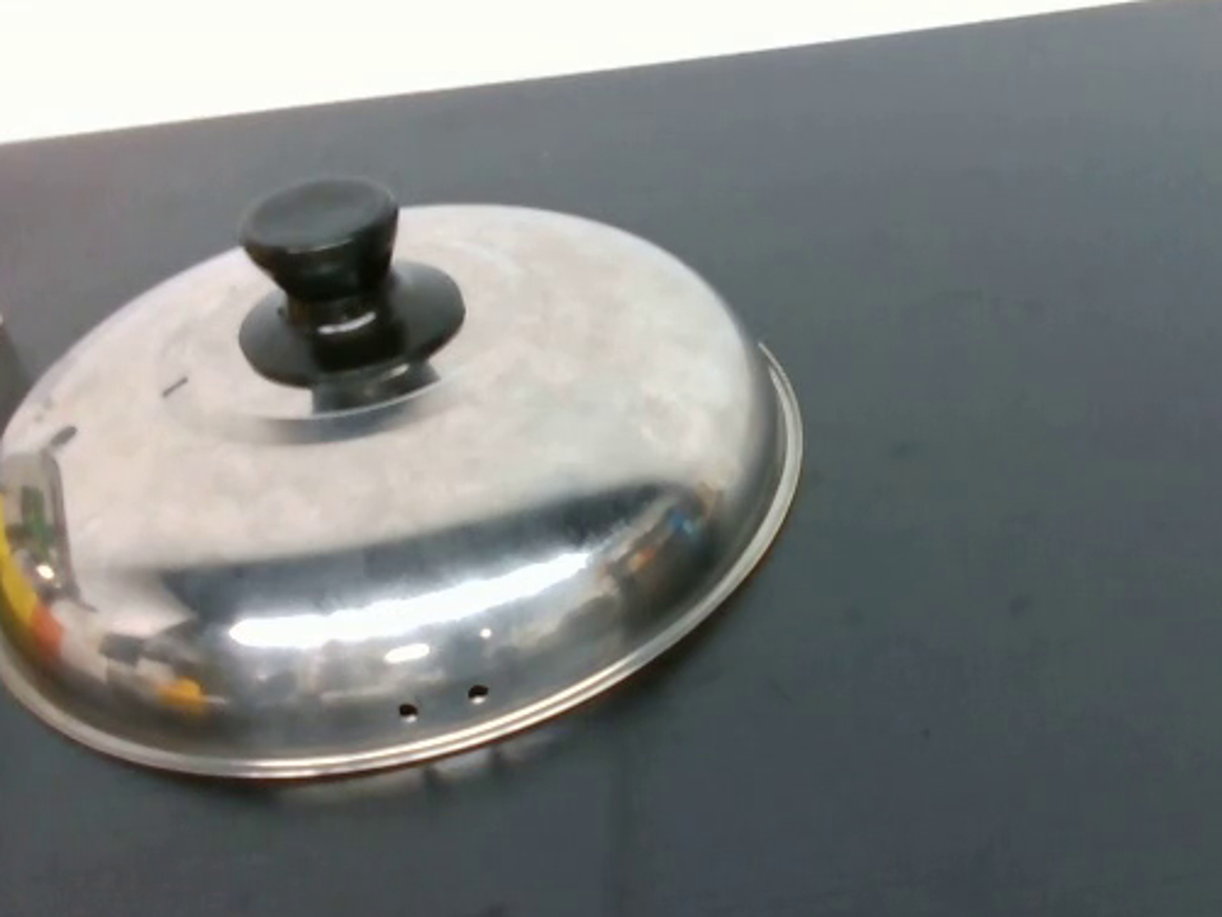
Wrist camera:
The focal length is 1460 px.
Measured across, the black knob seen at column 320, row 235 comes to 32 mm.
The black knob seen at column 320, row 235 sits 327 mm from the camera.
